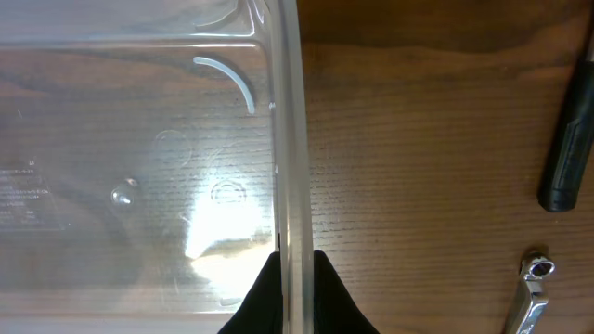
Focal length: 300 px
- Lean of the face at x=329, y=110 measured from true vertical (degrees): 90
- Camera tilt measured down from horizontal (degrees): 68
